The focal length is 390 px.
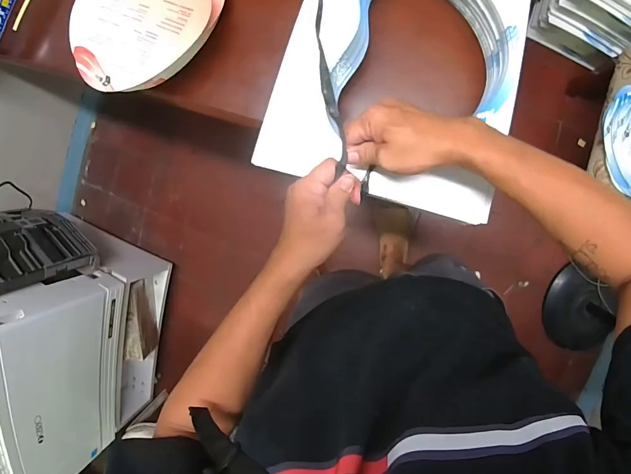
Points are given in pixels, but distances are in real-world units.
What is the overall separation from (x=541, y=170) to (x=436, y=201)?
0.144 m

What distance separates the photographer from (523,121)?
4.323ft

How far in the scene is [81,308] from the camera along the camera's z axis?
2.721 feet

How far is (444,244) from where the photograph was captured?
135.4cm

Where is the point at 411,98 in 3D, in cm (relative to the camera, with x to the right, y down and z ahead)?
(13.9, -20.5, 53.7)

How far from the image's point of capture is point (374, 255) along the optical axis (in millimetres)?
1269

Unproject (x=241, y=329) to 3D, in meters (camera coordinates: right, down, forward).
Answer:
(-0.076, 0.093, 0.378)

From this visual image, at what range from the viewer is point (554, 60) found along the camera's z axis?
1112 mm

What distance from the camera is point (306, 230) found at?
0.381m

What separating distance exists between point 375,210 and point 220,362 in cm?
97.7

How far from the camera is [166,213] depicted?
140.8 centimetres

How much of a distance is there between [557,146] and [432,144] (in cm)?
114.4

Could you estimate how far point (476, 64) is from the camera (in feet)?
1.698

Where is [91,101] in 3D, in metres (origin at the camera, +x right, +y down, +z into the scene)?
(-0.960, -0.543, 1.363)

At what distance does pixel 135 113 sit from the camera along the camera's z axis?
140.2 centimetres

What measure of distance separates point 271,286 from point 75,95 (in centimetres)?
143.8

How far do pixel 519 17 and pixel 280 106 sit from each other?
31.6 centimetres
